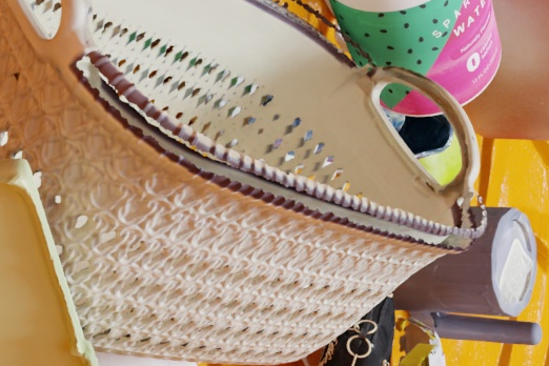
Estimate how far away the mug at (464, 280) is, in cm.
73.2
